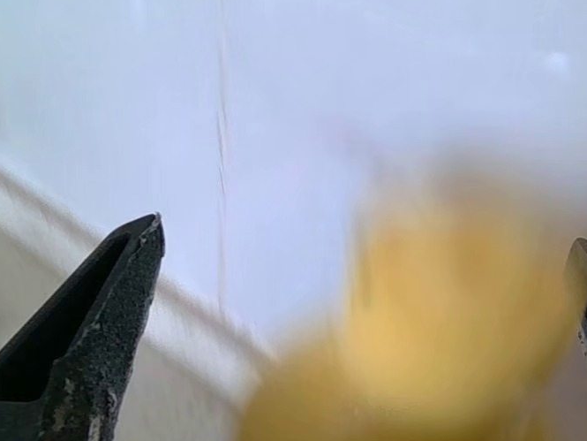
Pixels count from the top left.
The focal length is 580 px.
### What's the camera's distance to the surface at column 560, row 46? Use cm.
15.6 cm

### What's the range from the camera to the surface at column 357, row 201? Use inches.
8.8 in

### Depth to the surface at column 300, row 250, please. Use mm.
255 mm

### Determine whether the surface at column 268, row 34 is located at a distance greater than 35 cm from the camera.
No

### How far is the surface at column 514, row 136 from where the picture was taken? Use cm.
17.4 cm

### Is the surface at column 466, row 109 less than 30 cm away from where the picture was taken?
Yes

